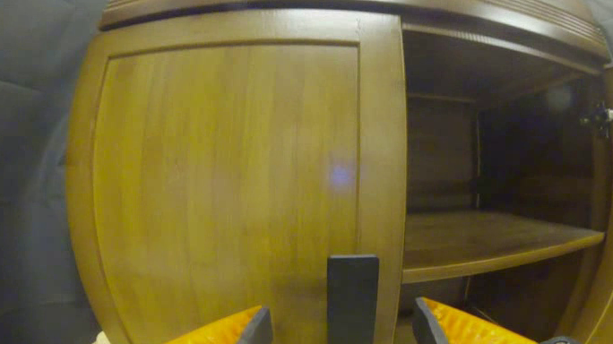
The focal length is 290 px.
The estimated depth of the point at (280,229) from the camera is one hundred sixty-nine millimetres.
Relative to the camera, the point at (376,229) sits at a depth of one hundred sixty-six millimetres.
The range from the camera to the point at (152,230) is one hundred sixty-seven millimetres.
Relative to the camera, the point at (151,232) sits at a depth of one hundred sixty-seven millimetres.
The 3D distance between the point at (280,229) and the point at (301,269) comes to thirty-one millimetres.
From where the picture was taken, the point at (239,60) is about one hundred sixty-eight millimetres away.
